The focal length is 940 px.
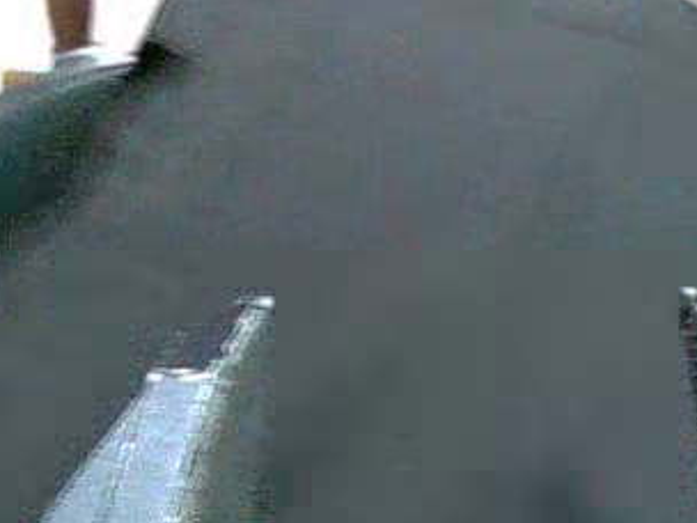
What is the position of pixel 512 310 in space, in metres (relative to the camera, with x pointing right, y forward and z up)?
(0.033, 0.189, -0.010)

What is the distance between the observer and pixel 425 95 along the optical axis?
0.809ft

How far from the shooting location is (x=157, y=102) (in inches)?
9.68

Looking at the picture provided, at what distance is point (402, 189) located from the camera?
21.8cm

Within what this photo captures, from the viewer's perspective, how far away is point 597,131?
238mm

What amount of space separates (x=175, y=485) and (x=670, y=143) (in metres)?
0.19

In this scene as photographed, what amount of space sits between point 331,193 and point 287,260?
0.02 m

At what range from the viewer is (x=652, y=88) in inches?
10.09

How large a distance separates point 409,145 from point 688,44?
0.369 ft

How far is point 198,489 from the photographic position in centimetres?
7.8

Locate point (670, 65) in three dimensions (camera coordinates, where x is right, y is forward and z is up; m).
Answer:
(0.093, 0.267, 0.057)

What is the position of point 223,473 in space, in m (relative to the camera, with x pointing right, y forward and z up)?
(-0.011, 0.085, -0.019)

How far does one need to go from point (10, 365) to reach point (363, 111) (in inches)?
4.12

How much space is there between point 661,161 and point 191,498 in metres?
0.18

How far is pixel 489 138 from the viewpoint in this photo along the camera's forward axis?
23.4cm

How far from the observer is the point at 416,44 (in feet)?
0.87

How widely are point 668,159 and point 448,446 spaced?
10.5cm

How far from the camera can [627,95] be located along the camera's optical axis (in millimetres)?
253
